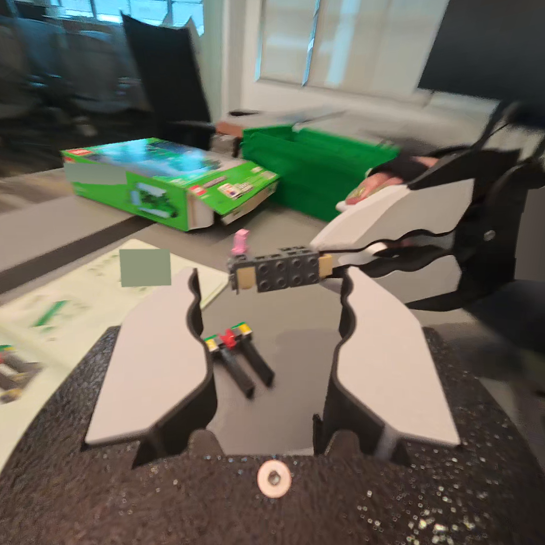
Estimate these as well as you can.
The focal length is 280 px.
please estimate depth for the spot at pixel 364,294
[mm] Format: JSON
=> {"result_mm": 105}
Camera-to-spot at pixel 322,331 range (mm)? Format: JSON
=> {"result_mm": 323}
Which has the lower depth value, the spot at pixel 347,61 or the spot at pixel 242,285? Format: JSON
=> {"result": "spot at pixel 242,285"}
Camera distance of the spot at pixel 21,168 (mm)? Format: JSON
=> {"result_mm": 2282}
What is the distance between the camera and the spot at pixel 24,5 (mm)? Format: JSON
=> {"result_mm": 4039}
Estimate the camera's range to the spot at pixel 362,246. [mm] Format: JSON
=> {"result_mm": 141}
